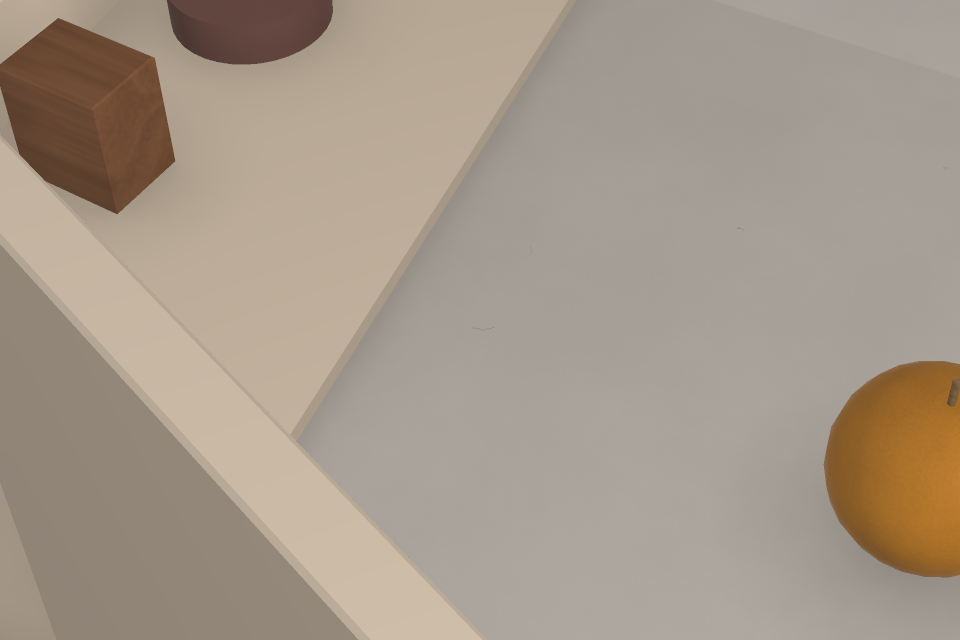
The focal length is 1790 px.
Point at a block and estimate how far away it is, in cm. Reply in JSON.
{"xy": [87, 114], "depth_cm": 62.0}
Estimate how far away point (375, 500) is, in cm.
57.0
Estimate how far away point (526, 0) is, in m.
0.735
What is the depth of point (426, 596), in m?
0.256
